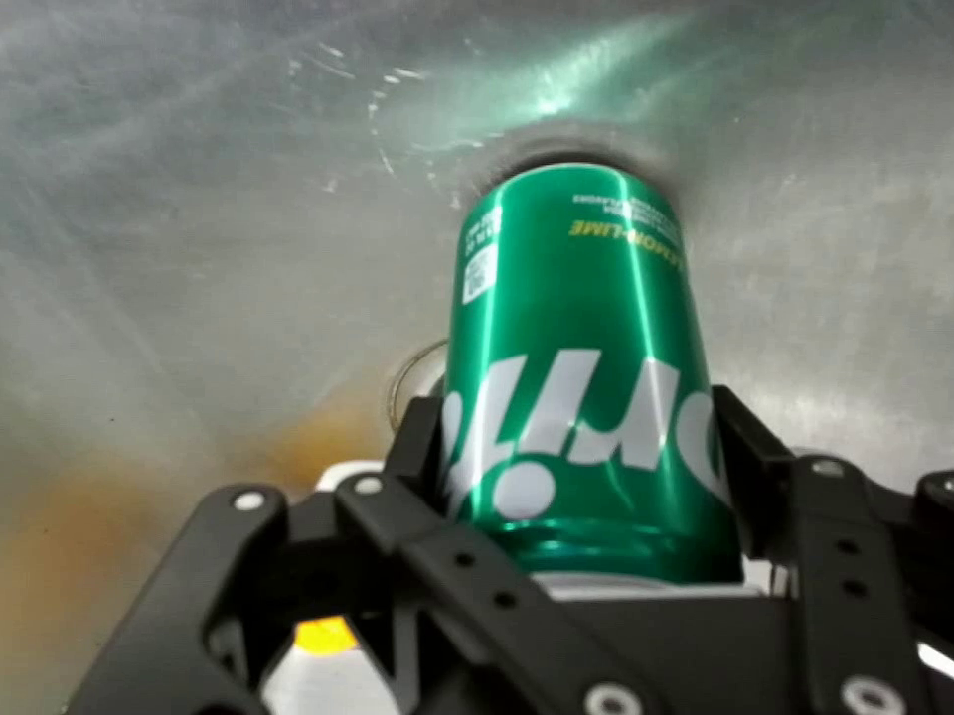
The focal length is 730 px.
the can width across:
1.9 inches
